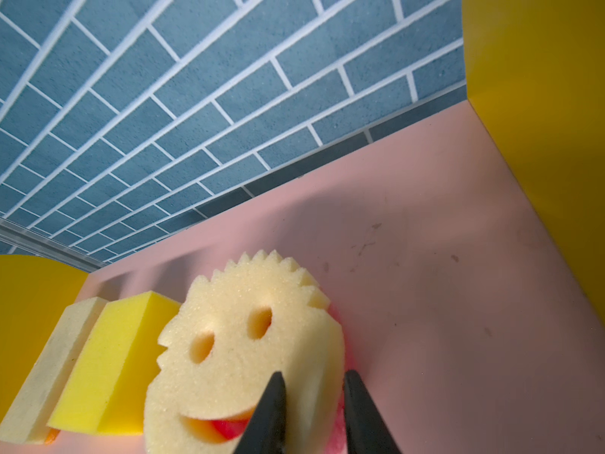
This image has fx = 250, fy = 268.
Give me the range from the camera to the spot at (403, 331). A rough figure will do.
The camera's distance to the spot at (403, 331) comes out to 119 mm.

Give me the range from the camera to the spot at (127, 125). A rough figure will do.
The camera's distance to the spot at (127, 125) comes out to 362 mm.

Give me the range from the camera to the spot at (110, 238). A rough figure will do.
The camera's distance to the spot at (110, 238) comes out to 611 mm.

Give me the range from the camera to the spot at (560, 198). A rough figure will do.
The camera's distance to the spot at (560, 198) comes out to 92 mm.

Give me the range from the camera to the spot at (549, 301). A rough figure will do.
The camera's distance to the spot at (549, 301) comes out to 96 mm.

